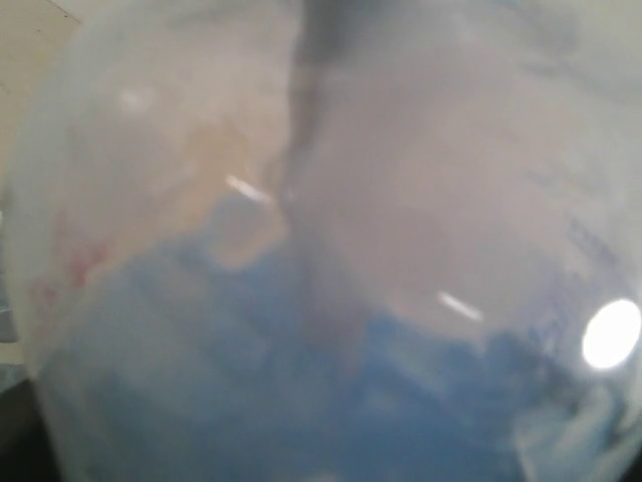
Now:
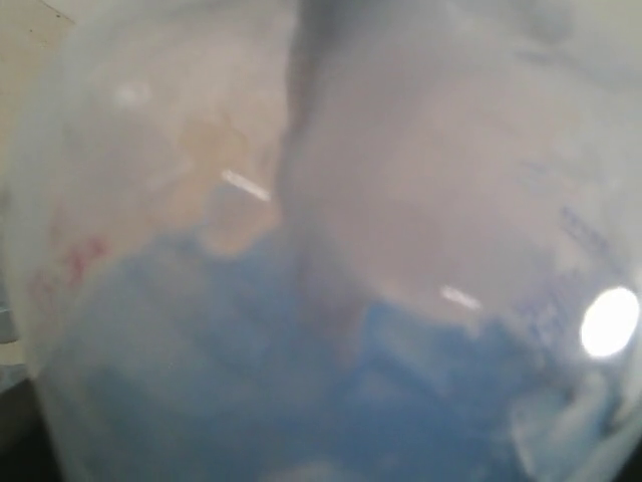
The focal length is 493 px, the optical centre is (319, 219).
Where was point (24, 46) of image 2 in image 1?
[27, 46]
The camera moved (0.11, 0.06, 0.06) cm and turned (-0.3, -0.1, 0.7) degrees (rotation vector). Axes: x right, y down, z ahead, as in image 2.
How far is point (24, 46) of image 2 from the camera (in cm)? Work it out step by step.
In image 1: (27, 46)
Lens distortion: small
Corrected for the turn = (27, 46) rotated by (0.3, 0.1, -0.7) degrees = (26, 47)
Shift in x = 26 − 24 = 2 px, too small to triangulate
Depth by eye ≈ 34.1 cm
